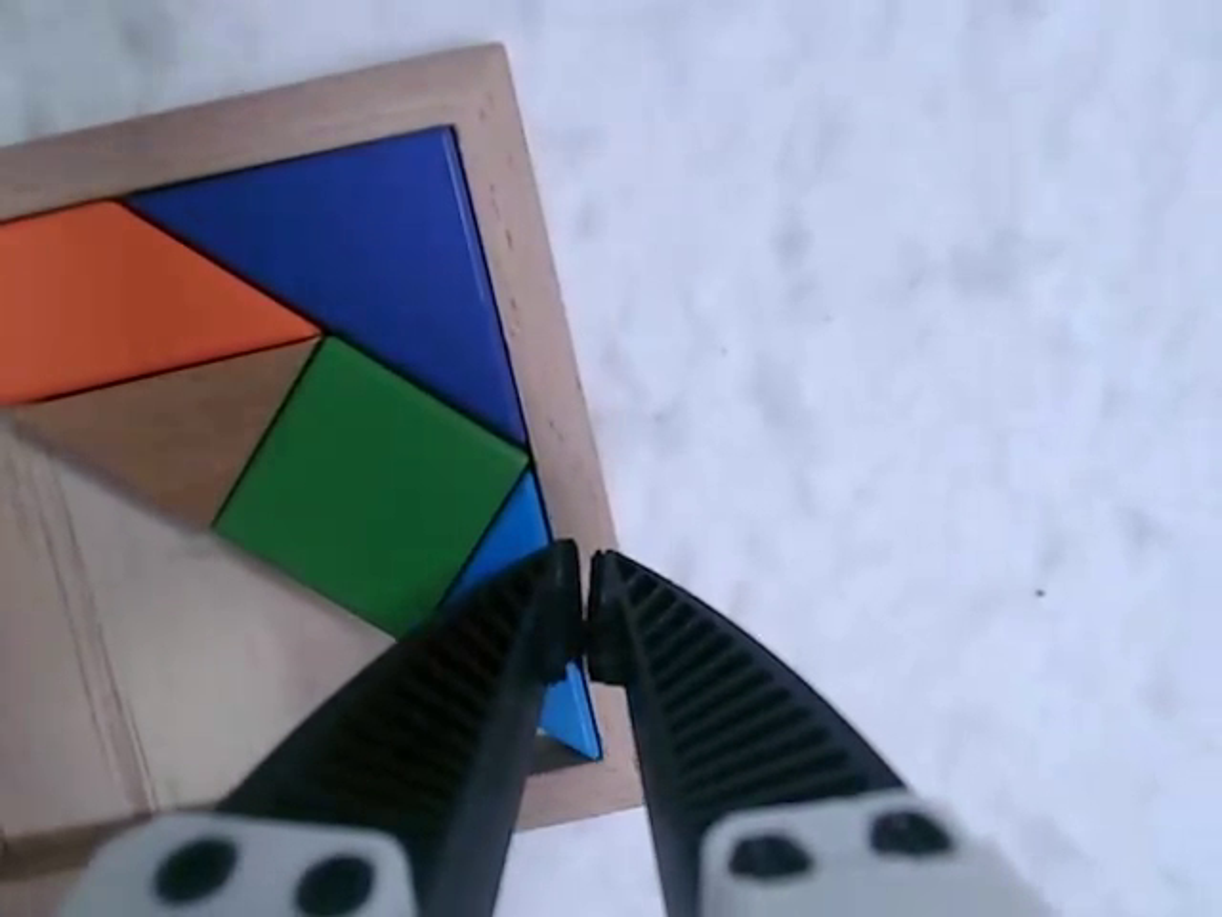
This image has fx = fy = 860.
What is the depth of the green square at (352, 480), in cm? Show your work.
Physical span ≈ 3.6 cm
Edge pixels: (270, 431), (470, 551)
Span in pixels = sqrt((470 - 270)^2 + (551 - 431)^2) = 233 px
Distance = focal length * physical span / span in pixels = 860 * 3.6 / 233 = 13.3 cm
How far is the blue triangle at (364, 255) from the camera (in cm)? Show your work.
Physical span ≈ 3.5 cm
Edge pixels: (323, 325), (440, 129)
Span in pixels = sqrt((440 - 323)^2 + (325 - 129)^2) = 228 px
Distance = focal length * physical span / span in pixels = 860 * 3.5 / 228 = 13.2 cm
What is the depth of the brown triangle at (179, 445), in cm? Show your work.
Physical span ≈ 2.4 cm
Edge pixels: (163, 373), (197, 524)
Span in pixels = sqrt((197 - 163)^2 + (524 - 373)^2) = 155 px
Distance = focal length * physical span / span in pixels = 860 * 2.4 / 155 = 13.3 cm
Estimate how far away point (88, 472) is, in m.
0.14
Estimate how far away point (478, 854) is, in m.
0.09
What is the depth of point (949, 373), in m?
0.15
